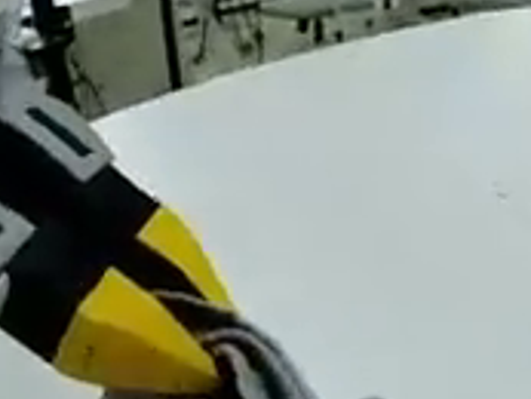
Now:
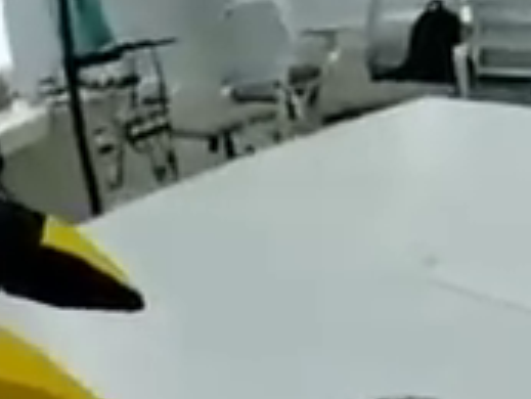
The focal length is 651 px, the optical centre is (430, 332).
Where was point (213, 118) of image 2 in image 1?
[305, 1]
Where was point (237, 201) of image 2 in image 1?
[319, 93]
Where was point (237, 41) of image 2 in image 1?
out of view
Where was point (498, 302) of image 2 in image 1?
out of view
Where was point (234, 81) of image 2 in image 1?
out of view
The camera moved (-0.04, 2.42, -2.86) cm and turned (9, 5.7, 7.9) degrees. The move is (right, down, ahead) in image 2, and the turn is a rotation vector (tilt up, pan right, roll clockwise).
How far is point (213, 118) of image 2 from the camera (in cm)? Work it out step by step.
Match in image 1: (305, 1)
Lens distortion: too large to triangulate
Depth by eye ≈ 312.1 cm
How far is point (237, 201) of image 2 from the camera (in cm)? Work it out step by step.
Match in image 1: (319, 93)
Lens distortion: too large to triangulate
Depth by eye ≈ 76.7 cm
